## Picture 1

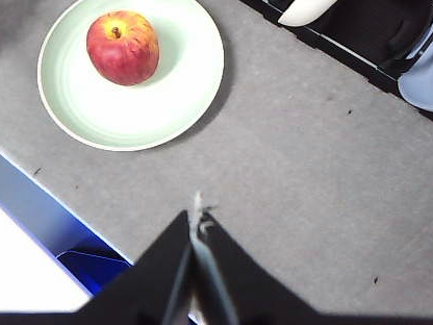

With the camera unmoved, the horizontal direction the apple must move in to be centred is right.
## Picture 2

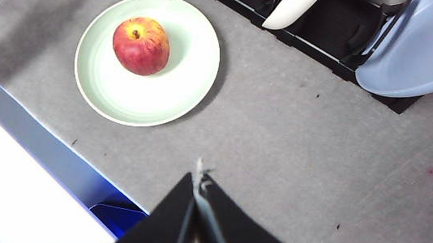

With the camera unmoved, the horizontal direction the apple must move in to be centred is right.
